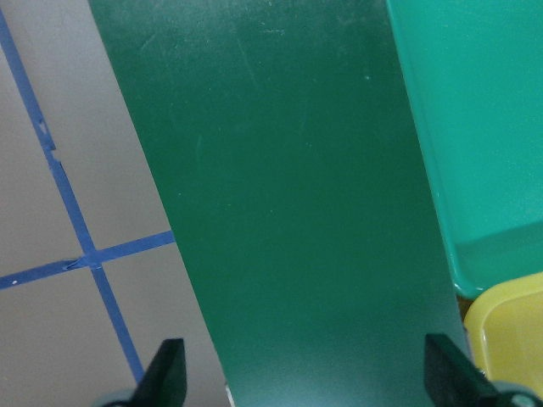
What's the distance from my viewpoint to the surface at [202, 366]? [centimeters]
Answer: 32.2 centimetres.
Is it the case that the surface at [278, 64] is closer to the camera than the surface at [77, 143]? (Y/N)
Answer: Y.
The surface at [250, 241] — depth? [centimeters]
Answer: 22.9 centimetres.
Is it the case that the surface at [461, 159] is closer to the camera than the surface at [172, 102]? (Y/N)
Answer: N.
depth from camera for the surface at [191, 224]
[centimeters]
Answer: 22.7 centimetres.
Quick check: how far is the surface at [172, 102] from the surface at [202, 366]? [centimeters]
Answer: 21.7 centimetres.
